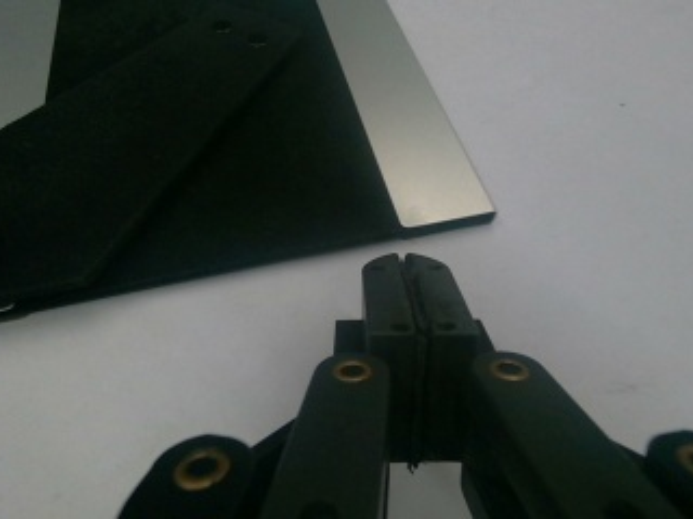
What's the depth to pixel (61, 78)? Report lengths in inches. approx. 6.7 inches
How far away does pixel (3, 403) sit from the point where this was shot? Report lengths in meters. approx. 0.112 meters
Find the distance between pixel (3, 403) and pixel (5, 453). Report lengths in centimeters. approx. 1.2 centimeters
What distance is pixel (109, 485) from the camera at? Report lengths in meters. approx. 0.103 meters
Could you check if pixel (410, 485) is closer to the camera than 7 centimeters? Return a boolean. false
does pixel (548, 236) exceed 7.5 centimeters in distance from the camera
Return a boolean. true
